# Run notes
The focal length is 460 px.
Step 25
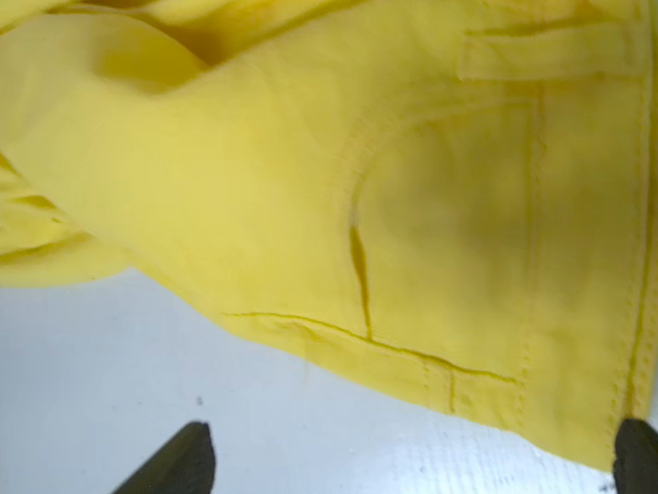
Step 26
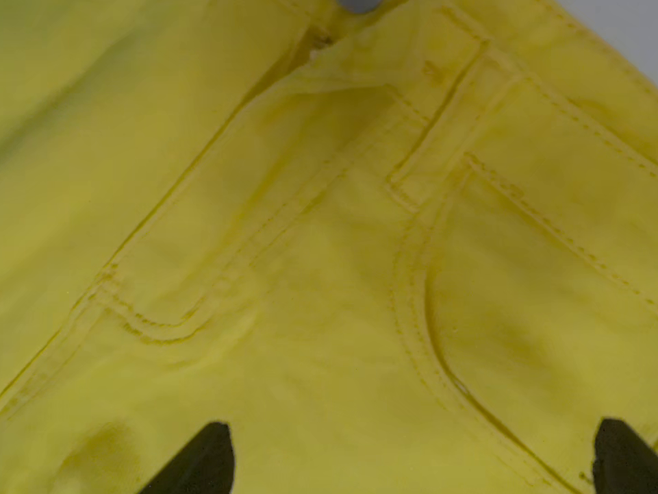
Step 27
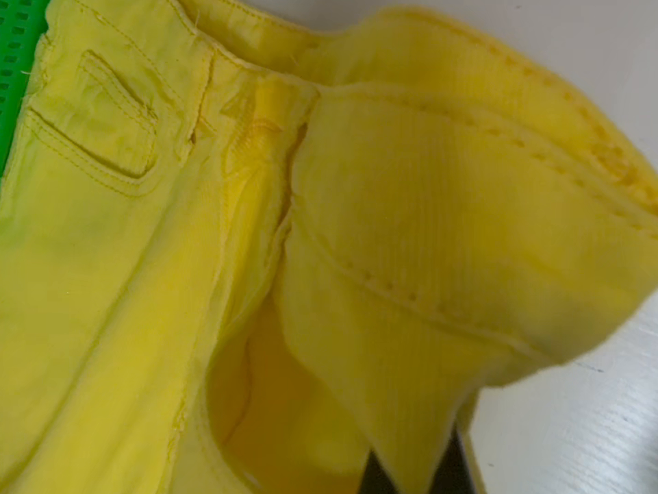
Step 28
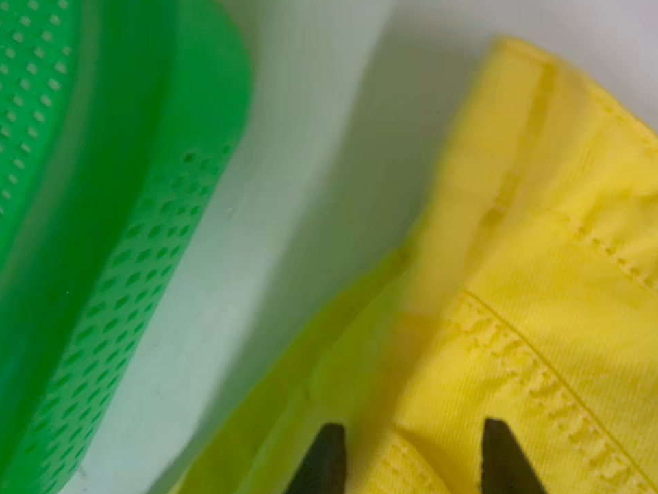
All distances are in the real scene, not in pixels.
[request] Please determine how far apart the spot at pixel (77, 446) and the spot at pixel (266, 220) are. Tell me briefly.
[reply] Approximately 10 cm.
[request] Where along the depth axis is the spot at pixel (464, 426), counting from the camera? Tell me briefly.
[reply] It's 15 cm away.
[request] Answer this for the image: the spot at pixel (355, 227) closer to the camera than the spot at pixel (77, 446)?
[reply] Yes
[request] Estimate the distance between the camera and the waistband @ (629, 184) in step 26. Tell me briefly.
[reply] It's 13 cm away.
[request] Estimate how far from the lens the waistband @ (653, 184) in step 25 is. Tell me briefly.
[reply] 12 cm from the camera.
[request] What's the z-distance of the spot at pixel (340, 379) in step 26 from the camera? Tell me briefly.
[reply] It's about 17 cm away.
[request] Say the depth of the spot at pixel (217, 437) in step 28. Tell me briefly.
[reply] 19 cm, roughly.
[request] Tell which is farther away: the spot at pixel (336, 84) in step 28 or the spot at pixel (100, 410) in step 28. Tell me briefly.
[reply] The spot at pixel (100, 410) in step 28 sits farther back.
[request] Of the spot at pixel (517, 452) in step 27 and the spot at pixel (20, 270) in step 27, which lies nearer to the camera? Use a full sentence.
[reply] The spot at pixel (517, 452) in step 27 is closer to the camera.
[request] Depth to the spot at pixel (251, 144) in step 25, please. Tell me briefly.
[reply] It's roughly 16 cm from the lens.
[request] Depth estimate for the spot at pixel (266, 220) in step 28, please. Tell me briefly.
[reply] Roughly 18 cm from the viewpoint.
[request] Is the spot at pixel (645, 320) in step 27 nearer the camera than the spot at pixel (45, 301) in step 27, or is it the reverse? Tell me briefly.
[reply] The spot at pixel (645, 320) in step 27, I think.
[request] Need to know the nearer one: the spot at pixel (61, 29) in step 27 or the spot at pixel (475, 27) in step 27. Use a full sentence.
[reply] The spot at pixel (475, 27) in step 27 is nearer the lens.
